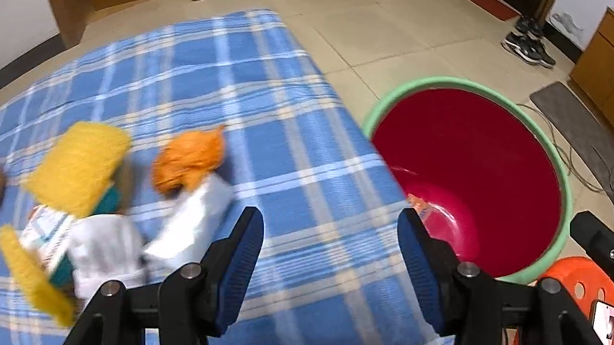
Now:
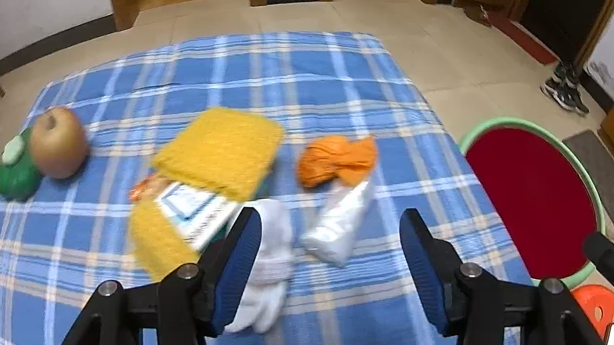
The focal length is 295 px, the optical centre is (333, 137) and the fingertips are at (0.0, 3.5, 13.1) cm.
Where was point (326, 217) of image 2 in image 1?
[165, 228]
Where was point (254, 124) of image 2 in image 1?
[99, 136]
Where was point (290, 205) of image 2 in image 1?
[147, 215]
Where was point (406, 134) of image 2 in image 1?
[287, 116]
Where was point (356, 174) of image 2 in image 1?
[197, 176]
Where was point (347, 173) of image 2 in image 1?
[191, 175]
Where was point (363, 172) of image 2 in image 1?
[203, 172]
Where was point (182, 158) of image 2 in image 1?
[40, 181]
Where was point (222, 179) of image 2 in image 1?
[62, 199]
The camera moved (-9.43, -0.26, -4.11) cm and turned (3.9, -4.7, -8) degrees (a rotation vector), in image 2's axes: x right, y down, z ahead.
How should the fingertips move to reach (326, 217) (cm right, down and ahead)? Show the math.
In image 1: (165, 228)
Lens distortion: too large to triangulate
Estimated depth ~ 20.1 cm
Right of the camera ~ -0.5 cm
Down from the camera ~ 5.6 cm
From the fingertips = (right, down, depth) - fingertips = (-0.5, 5.6, 20.1) - (0.0, 3.5, 13.1) = (-0.5, 2.1, 7.0) cm
Between the fingers? no
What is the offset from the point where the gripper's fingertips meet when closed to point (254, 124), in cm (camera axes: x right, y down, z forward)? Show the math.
In image 1: (99, 136)
Lens distortion: too large to triangulate
Estimated depth ~ 21.9 cm
Right of the camera = (x - centre x) * depth / focal length = (254 - 333) * 21.9 / 295 = -5.9 cm
Down from the camera = (y - centre y) * depth / focal length = (124 - 137) * 21.9 / 295 = -1.0 cm
From the fingertips = (right, down, depth) - fingertips = (-5.9, -1.0, 21.9) - (0.0, 3.5, 13.1) = (-5.9, -4.5, 8.8) cm
Between the fingers? no
